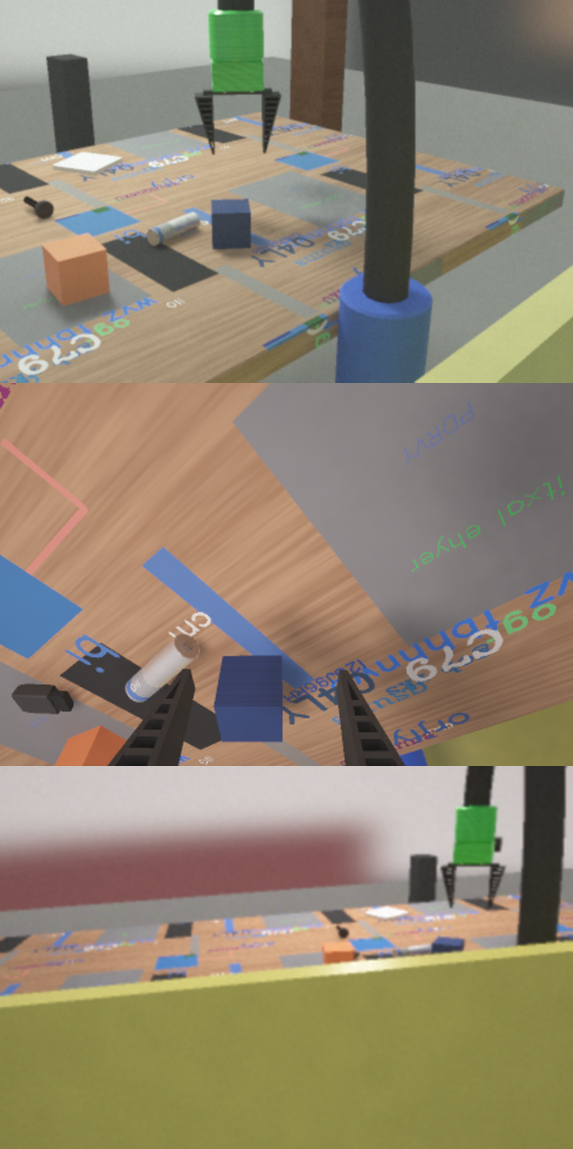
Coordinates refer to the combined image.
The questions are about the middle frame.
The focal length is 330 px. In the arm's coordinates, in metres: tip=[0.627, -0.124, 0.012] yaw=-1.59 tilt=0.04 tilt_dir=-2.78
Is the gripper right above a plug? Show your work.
Plug: pixel (42, 699)
Spot straight below the gripper: (270, 574)
Gap right in the image ≈ -0.189 m
Gap up in the image ≈ -0.111 m
Image right, in the arm's axes = (cos(yaw), sin(yaw)) = (cos(-1.59), sin(-1.59)) = (-0.019, -1.000)
Image up, in the arm's axes = (-sin(yaw), cos(yaw)) = (1.000, -0.019)
Move = gap right × image right + gap up × image up = -0.189 × (-0.019, -1.000) + (-0.111) × (1.000, -0.019) = (-0.107, 0.191) m
New position = tip + move = (0.627, -0.124) + (-0.107, 0.191) = (0.520, 0.067) m
Distance to move = √((-0.107)² + 0.191²) = 0.219 m
Lined up (within 0.02 m)? 0.219 ≥ 0.02, so no
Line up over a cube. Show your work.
Cube: pixel (249, 699)
Spot straight below the gripper: (270, 574)
Gap right in the image ≈ -0.015 m
Gap up in the image ≈ -0.073 m
Image right, in the arm's axes = (cos(yaw), sin(yaw)) = (cos(-1.59), sin(-1.59)) = (-0.019, -1.000)
Image up, in the arm's axes = (-sin(yaw), cos(yaw)) = (1.000, -0.019)
Move = gap right × image right + gap up × image up = -0.015 × (-0.019, -1.000) + (-0.073) × (1.000, -0.019) = (-0.073, 0.016) m
New position = tip + move = (0.627, -0.124) + (-0.073, 0.016) = (0.554, -0.108) m
Distance to move = √((-0.073)² + 0.016²) = 0.075 m
Lined up before the move (within 0.02 m)? 0.075 ≥ 0.02, so no
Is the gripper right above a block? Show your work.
Block: pixel (83, 762)
Spot straight below the gripper: (270, 574)
Gap right in the image ≈ -0.168 m
Gap up in the image ≈ -0.171 m
Image right, in the arm's axes = (cos(yaw), sin(yaw)) = (cos(-1.59), sin(-1.59)) = (-0.019, -1.000)
Image up, in the arm's axes = (-sin(yaw), cos(yaw)) = (1.000, -0.019)
Move = gap right × image right + gap up × image up = -0.168 × (-0.019, -1.000) + (-0.171) × (1.000, -0.019) = (-0.168, 0.171) m
New position = tip + move = (0.627, -0.124) + (-0.168, 0.171) = (0.459, 0.047) m
Distance to move = √((-0.168)² + 0.171²) = 0.240 m
Lined up (within 0.02 m)? 0.240 ≥ 0.02, so no
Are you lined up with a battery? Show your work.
Battery: pixel (163, 668)
Spot straight below the gripper: (270, 574)
Gap right in the image ≈ -0.076 m
Gap up in the image ≈ -0.064 m
Image right, in the arm's axes = (cos(yaw), sin(yaw)) = (cos(-1.59), sin(-1.59)) = (-0.019, -1.000)
Image up, in the arm's axes = (-sin(yaw), cos(yaw)) = (1.000, -0.019)
Move = gap right × image right + gap up × image up = -0.076 × (-0.019, -1.000) + (-0.064) × (1.000, -0.019) = (-0.063, 0.077) m
New position = tip + move = (0.627, -0.124) + (-0.063, 0.077) = (0.564, -0.047) m
Distance to move = √((-0.063)² + 0.077²) = 0.099 m
Lined up (within 0.02 m)? 0.099 ≥ 0.02, so no
